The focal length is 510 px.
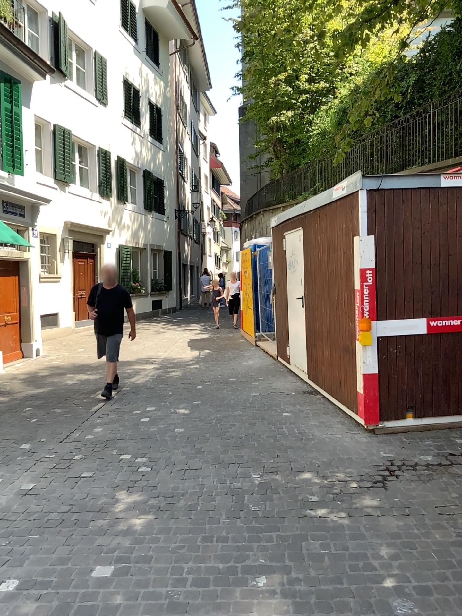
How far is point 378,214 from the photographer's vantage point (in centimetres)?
488

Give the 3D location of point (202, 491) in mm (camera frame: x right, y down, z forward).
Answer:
(-219, 1356, 3770)

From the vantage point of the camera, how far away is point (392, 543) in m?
2.94

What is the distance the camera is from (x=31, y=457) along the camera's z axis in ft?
15.0

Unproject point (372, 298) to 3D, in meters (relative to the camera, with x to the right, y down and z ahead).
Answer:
(1.33, -0.07, 4.85)

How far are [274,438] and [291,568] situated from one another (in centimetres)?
212

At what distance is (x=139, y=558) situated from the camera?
2900mm

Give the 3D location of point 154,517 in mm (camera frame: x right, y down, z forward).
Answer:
(-514, 1391, 3383)

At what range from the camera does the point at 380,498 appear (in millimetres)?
3521

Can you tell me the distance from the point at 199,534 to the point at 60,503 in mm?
1147

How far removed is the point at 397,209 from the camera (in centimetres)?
486

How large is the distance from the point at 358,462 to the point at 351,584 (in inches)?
65.5

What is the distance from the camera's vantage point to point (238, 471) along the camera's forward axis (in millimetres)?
4105

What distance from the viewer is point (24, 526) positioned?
334 centimetres

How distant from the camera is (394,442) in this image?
4.60 metres
